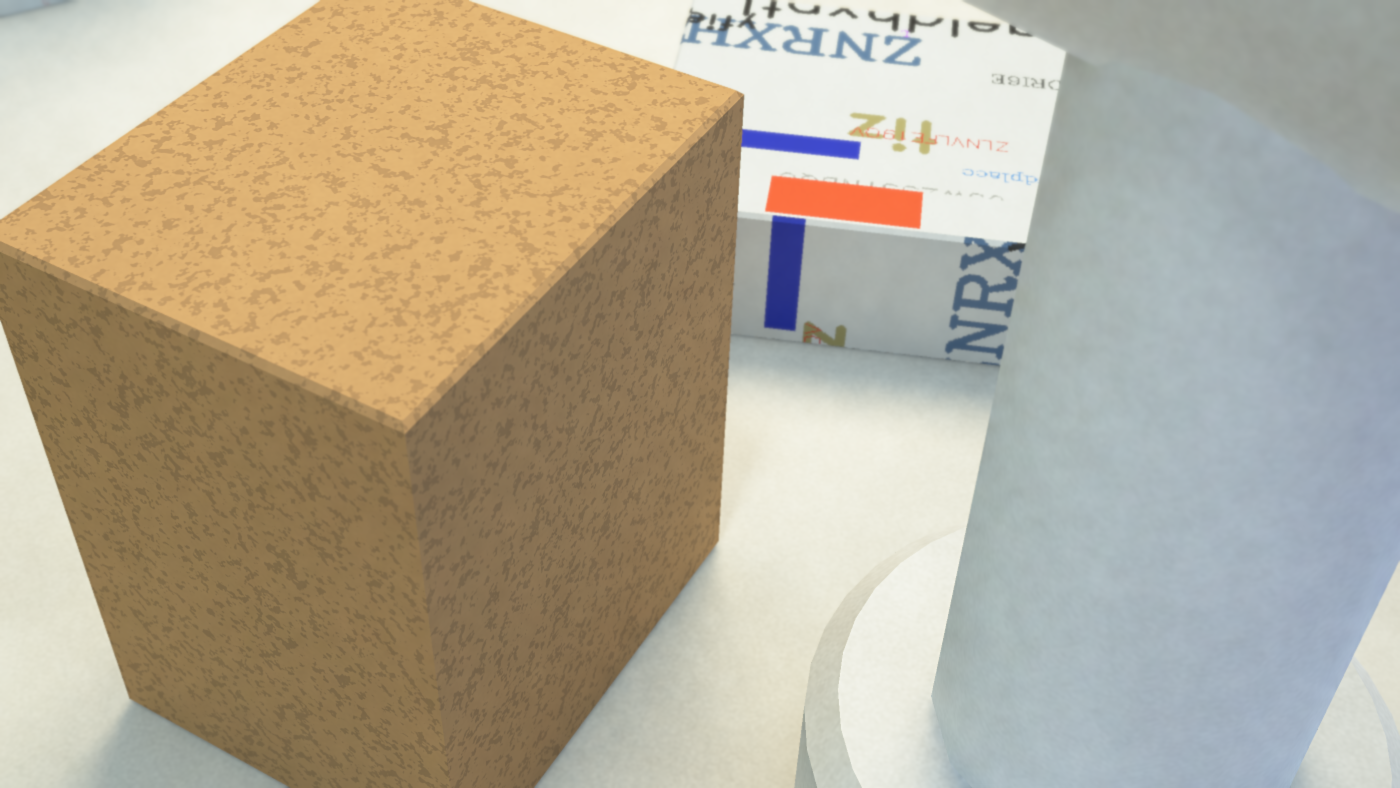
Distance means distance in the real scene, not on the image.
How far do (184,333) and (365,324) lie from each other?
0.019 m

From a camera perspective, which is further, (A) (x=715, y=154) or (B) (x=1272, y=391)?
(A) (x=715, y=154)

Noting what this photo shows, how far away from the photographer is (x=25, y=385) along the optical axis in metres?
0.205

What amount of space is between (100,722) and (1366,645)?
0.643 feet

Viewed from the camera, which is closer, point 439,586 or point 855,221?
point 439,586

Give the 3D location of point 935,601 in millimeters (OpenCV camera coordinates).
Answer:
(32, 28, 224)

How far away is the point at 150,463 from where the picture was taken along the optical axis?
0.658ft

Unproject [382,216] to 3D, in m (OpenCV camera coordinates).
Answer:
(-0.037, -0.021, 0.194)

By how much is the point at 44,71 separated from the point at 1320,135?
319 millimetres

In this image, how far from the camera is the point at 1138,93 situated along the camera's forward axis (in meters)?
0.135

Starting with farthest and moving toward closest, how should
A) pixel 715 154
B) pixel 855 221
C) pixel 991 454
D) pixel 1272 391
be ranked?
pixel 855 221 > pixel 715 154 > pixel 991 454 > pixel 1272 391

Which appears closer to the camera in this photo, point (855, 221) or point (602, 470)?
point (602, 470)

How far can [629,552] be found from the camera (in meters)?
0.240

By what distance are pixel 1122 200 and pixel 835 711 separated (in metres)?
0.091

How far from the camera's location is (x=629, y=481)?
23.0 cm

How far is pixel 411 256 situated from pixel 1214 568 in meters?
0.093

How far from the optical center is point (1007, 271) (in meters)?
0.294

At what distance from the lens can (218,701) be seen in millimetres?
233

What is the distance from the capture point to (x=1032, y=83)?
32.8 centimetres

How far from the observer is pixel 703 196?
0.709 ft

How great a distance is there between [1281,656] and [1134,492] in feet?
0.090

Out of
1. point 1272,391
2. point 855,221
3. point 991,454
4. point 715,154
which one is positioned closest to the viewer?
point 1272,391

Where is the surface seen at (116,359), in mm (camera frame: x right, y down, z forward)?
(-66, -4, 190)
